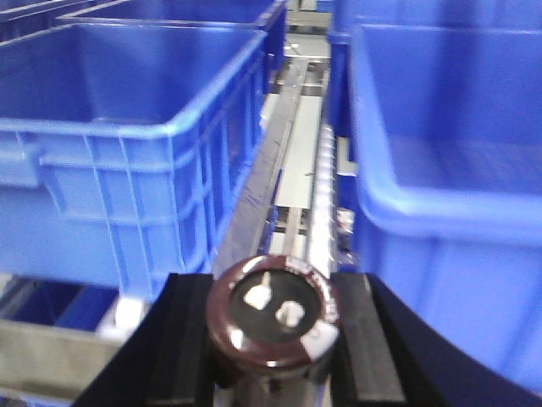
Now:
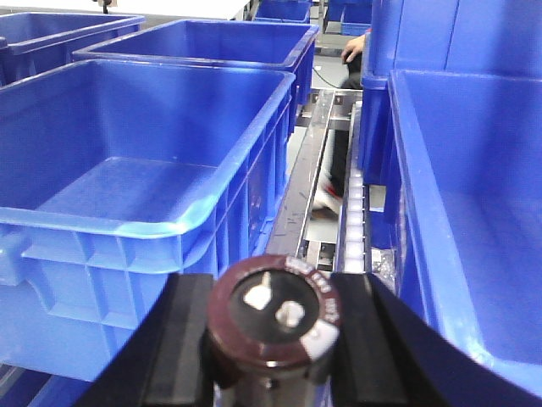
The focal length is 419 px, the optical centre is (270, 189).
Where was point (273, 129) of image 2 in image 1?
[247, 77]
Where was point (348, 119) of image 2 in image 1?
[320, 85]
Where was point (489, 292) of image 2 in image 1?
hidden
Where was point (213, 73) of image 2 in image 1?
[190, 32]
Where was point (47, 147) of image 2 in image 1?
[40, 103]
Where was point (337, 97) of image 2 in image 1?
[310, 65]
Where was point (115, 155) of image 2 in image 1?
[101, 116]
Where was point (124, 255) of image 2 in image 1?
[126, 155]
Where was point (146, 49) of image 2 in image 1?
[126, 15]
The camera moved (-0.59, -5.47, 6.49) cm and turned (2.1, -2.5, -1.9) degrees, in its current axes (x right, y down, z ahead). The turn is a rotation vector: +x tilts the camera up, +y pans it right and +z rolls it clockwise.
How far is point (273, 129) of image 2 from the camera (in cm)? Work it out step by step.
Match in image 1: (247, 77)
Lens distortion: small
With the camera's turn undone = (247, 77) rotated by (-2.1, 2.5, 1.9) degrees = (269, 93)
Disparity in y = 93 - 129 = -36 px
Pixels from centre = 93 - 189 = -96 px
Depth = (focal length * move down - pixels from centre * move ahead) / disparity = (419 * (-5.47) - (-96) * 6.49) / (-36) = (-2291.93 - (-623.04)) / (-36) = -1668.89 / (-36) = 46.4 cm
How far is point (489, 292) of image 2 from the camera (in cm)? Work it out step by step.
Match in image 1: hidden, so can't triangulate
Estimated depth ~ 44.7 cm
